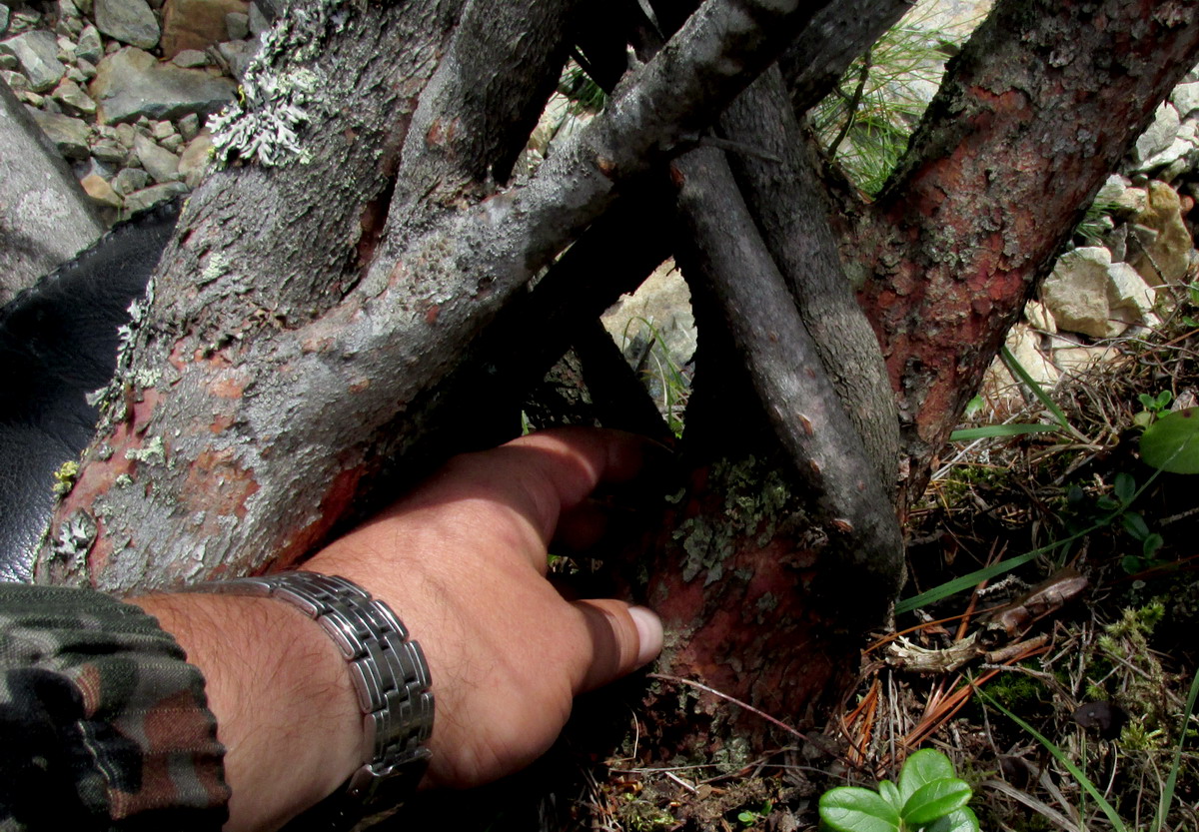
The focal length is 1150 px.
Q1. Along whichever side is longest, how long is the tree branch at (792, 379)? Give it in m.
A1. roughly 0.127 m

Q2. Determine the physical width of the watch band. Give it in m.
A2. roughly 0.019 m

